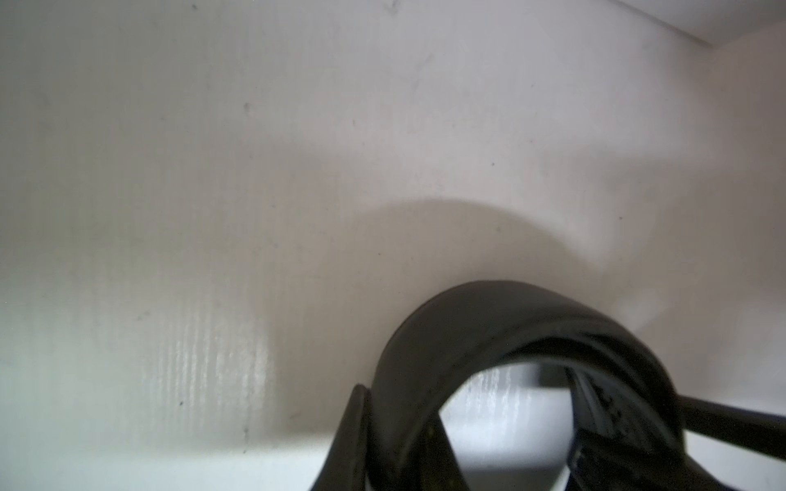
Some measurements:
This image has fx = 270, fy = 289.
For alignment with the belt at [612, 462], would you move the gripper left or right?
right
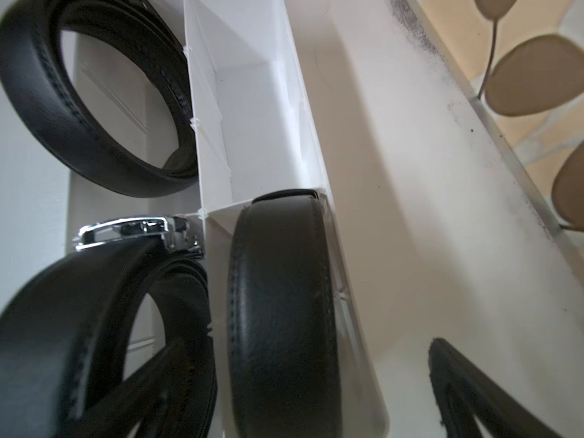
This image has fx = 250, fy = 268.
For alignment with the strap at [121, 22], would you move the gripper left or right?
left
